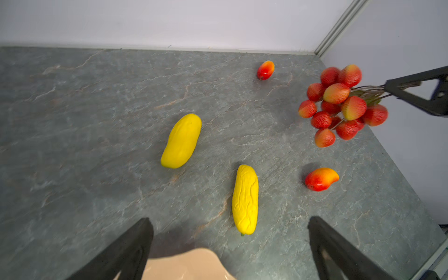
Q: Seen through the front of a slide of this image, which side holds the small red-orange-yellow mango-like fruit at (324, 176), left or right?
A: right
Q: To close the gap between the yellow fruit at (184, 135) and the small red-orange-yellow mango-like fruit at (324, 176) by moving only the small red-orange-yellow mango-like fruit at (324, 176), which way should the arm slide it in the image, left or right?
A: left
